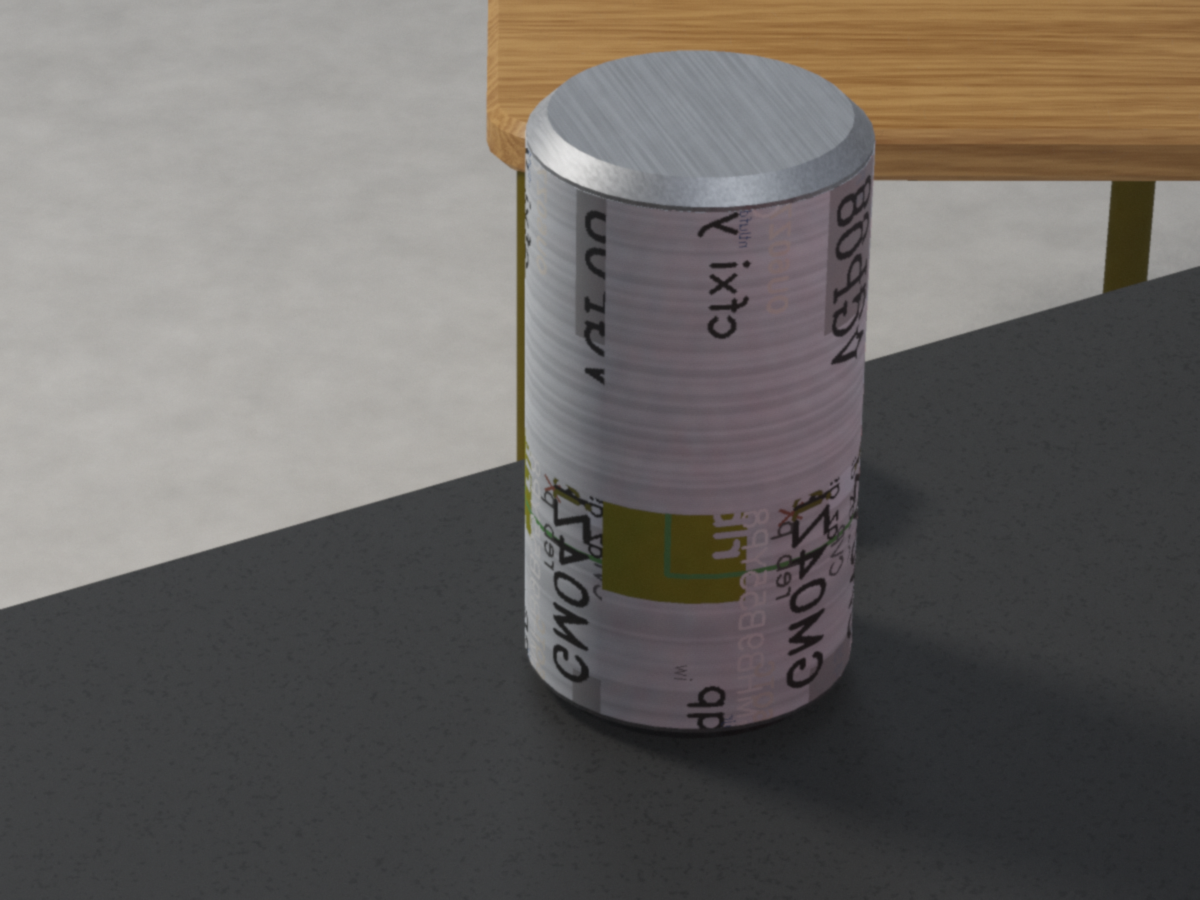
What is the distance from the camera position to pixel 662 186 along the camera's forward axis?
28.34 inches

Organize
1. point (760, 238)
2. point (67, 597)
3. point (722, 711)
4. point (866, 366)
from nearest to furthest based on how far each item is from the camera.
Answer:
point (760, 238)
point (722, 711)
point (67, 597)
point (866, 366)

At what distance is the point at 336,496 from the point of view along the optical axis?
8.687 ft

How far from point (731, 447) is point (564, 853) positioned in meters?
0.08

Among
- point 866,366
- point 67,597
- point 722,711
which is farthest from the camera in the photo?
point 866,366

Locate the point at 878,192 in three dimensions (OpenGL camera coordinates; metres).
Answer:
(0.216, 0.200, -3.068)

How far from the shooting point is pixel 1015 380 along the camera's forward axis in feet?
2.99

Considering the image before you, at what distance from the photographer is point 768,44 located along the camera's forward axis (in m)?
2.16

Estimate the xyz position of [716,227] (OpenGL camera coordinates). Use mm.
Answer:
(21, 41, -720)

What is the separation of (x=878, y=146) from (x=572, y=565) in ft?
4.34

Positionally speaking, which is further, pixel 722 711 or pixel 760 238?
pixel 722 711

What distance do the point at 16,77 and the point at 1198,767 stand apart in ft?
8.43

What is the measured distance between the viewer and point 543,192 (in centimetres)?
73.6

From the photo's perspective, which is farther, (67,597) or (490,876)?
(67,597)

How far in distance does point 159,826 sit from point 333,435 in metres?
1.97

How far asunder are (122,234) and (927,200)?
619 mm

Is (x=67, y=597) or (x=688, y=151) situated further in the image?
(x=67, y=597)

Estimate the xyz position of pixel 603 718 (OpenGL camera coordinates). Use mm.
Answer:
(1, -53, -778)

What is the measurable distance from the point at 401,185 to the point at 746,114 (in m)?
2.34

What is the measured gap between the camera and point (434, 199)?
3050 mm

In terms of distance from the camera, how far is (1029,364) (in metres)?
0.92

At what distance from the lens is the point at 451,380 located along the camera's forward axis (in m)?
2.79

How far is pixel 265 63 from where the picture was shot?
3.27 meters
